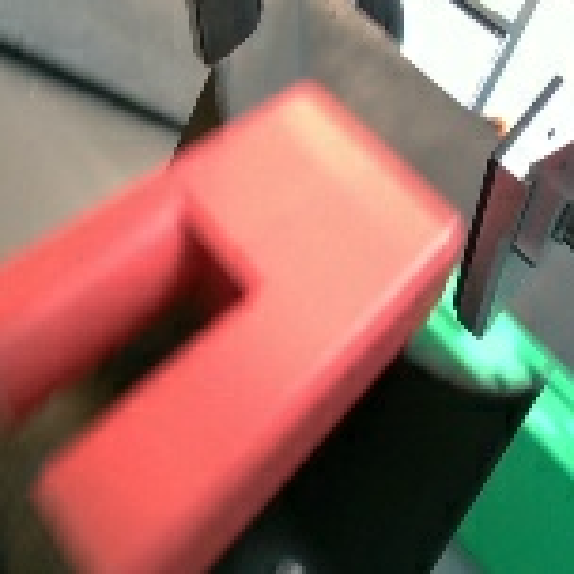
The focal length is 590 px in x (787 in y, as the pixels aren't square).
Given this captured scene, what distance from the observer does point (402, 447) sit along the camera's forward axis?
15.1 centimetres

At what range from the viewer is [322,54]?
0.656 meters

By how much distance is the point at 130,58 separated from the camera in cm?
39.6

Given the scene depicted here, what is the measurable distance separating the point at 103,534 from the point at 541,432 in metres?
0.194

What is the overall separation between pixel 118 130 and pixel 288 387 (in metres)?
0.277

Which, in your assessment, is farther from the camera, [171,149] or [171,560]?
[171,149]

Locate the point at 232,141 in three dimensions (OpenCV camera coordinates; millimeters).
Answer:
(-14, -27, 148)

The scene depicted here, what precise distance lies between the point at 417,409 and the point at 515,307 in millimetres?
431

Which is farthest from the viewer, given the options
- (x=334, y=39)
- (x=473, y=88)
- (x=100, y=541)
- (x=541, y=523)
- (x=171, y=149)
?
(x=473, y=88)

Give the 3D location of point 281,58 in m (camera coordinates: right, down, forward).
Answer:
(-0.006, -0.176, 0.600)

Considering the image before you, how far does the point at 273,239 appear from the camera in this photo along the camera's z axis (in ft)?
0.435

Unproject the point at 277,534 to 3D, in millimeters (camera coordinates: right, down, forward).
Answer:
(-2, 49, 158)

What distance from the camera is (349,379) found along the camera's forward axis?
12.1 centimetres

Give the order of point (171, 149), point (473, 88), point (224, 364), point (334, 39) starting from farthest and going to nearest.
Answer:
point (473, 88)
point (334, 39)
point (171, 149)
point (224, 364)

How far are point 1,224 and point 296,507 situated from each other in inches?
4.79

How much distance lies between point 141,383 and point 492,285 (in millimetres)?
97

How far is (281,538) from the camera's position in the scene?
0.158m

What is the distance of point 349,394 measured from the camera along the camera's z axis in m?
0.123

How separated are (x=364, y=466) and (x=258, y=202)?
0.060m

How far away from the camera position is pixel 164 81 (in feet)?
1.395

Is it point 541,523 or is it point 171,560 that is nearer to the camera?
point 171,560

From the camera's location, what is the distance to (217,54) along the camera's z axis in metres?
0.159

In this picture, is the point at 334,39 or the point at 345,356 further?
the point at 334,39
